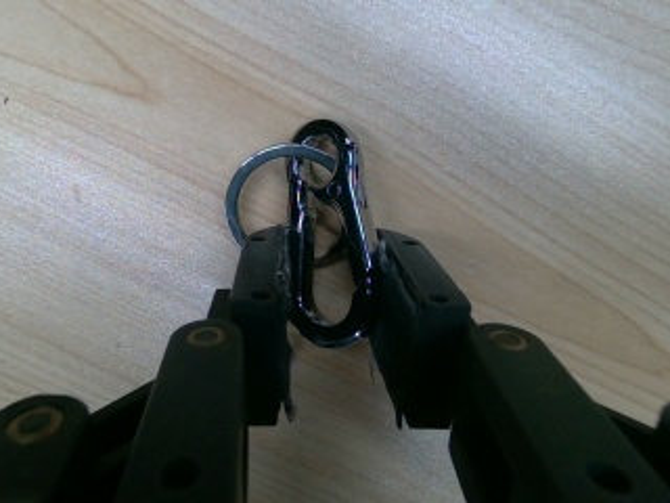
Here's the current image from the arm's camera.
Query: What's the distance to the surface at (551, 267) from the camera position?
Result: 4.5 in.
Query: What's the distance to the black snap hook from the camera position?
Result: 3.7 in.
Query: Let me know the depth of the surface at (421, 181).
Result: 4.2 in.
